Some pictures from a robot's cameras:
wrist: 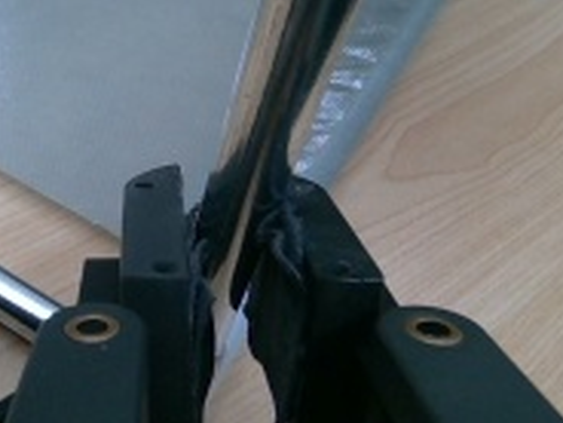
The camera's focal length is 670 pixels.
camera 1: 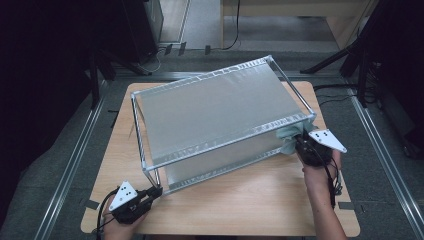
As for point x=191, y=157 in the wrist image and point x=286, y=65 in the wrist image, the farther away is point x=191, y=157 in the wrist image.
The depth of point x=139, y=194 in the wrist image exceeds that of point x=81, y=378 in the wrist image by 33mm.
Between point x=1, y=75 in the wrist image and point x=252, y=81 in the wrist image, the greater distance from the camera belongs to point x=1, y=75 in the wrist image.
